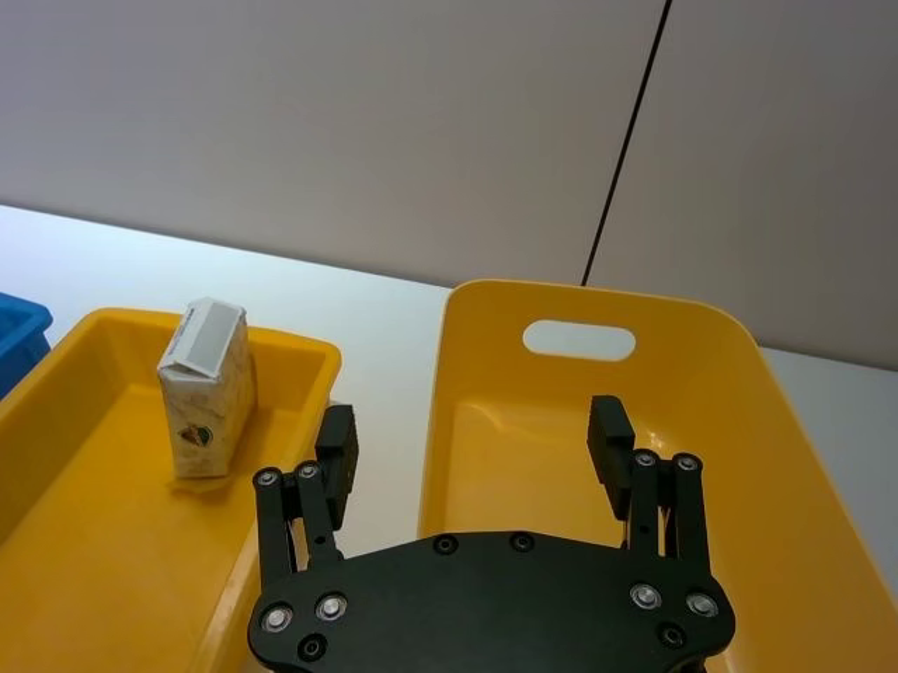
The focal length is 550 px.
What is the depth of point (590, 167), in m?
0.462
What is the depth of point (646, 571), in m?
0.112
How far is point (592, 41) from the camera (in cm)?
39.3
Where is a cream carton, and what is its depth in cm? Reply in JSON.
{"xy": [206, 377], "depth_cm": 30.2}
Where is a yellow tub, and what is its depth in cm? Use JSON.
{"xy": [129, 574], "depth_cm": 31.7}
